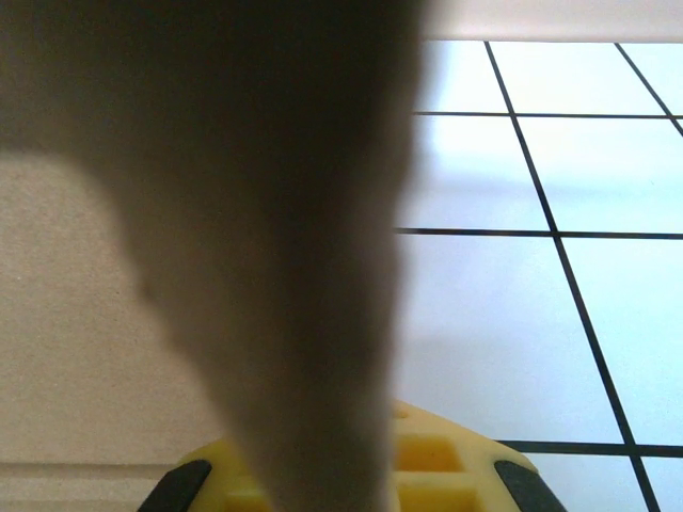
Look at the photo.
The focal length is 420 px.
**Question:** camera to pixel (607,385) distance pls
Report lengths in meters. Return JSON.
**Answer:** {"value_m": 0.161}

**Question:** Pixel (546,427) — depth, in meters? Return JSON.
**Answer:** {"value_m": 0.152}

**Question:** need distance pixel (85,461) to pixel (631,414)
Report lengths in meters. Return JSON.
**Answer:** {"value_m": 0.196}

**Question:** How far off is pixel (85,461) from whoever took this picture, in meters? Return JSON.
**Answer:** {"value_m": 0.144}

**Question:** What's nearer the camera in this picture, pixel (631,414) or pixel (455,174)? Return JSON.
**Answer:** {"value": "pixel (631,414)"}

